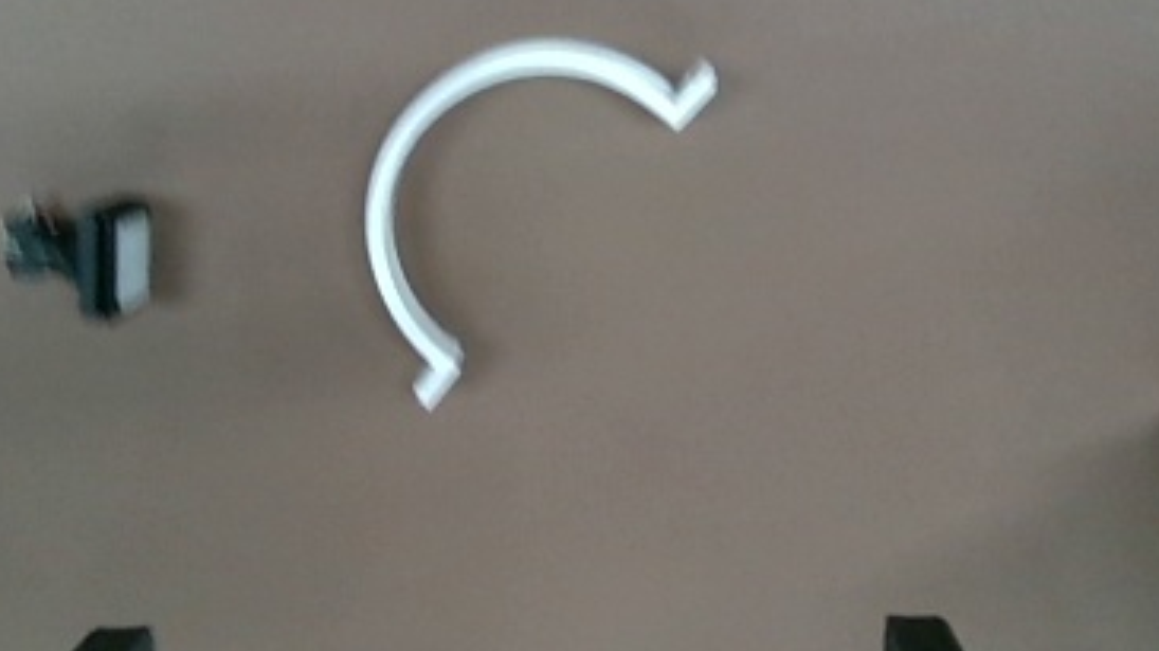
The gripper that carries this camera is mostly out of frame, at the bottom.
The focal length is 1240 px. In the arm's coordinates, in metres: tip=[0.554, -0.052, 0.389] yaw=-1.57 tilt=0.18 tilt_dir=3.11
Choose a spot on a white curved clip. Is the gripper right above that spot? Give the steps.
White curved clip: at (547, 55)
Where the gripper would land: (585, 87)
Offset right in the picture ≈ -0.016 m
Offset up in the picture ≈ 0.015 m
Picture right, in the arm's axes = (cos(yaw), sin(yaw)) = (cos(-1.57), sin(-1.57)) = (0.001, -1.000)
Picture up, in the arm's axes = (-sin(yaw), cos(yaw)) = (1.000, 0.001)
Move = offset right × picture right + offset up × picture up = -0.016 × (0.001, -1.000) + 0.015 × (1.000, 0.001) = (0.015, 0.016) m
Goal = tip + move = (0.554, -0.052) + (0.015, 0.016) = (0.569, -0.036) m
Distance to move = √(0.015² + 0.016²) = 0.022 m
Lined up (within 0.02 m)? 0.022 ≥ 0.02, so no
